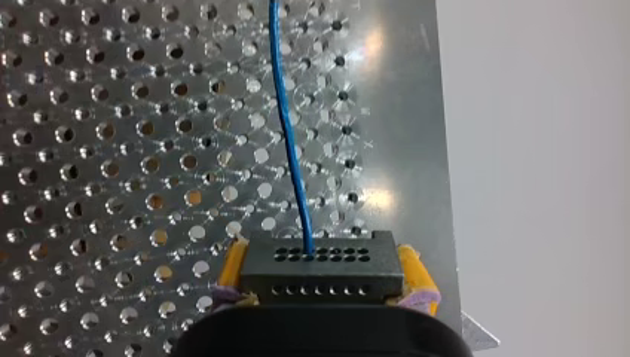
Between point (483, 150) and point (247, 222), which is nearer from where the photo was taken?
point (247, 222)

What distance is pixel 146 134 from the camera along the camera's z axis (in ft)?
0.789

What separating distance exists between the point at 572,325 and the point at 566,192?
9.3cm

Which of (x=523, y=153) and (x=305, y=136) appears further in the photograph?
(x=523, y=153)

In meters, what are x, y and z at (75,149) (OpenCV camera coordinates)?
(-0.126, -0.022, 0.235)

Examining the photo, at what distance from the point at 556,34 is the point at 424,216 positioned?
14.4 cm

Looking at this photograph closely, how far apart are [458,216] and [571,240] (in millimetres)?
80

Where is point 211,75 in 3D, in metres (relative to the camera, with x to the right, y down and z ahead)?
(-0.058, -0.063, 0.245)

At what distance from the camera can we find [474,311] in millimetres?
297

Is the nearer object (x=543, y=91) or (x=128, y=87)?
(x=128, y=87)

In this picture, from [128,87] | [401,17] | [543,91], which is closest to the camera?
[128,87]

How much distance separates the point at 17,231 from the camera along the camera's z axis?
0.231 m

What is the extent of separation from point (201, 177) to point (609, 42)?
0.898 feet

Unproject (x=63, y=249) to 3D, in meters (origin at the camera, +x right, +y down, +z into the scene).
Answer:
(-0.133, 0.030, 0.235)

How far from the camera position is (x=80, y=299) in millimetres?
238

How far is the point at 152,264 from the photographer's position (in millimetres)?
244

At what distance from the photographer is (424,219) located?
0.271 meters

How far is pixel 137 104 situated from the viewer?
0.239 metres

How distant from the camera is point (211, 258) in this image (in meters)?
0.249

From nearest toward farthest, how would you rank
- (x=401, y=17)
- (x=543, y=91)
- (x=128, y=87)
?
1. (x=128, y=87)
2. (x=401, y=17)
3. (x=543, y=91)

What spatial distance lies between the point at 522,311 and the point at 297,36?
0.230 meters

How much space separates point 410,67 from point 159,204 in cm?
16.4

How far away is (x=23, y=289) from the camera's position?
9.16 inches
